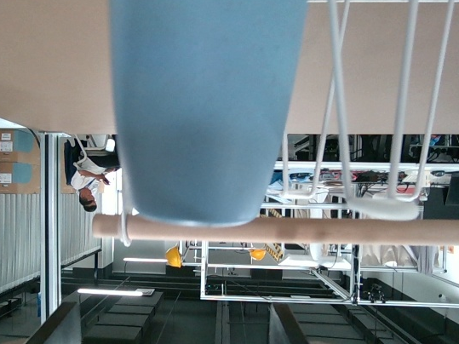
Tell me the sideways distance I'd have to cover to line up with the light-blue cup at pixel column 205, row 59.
1.4 cm to the right.

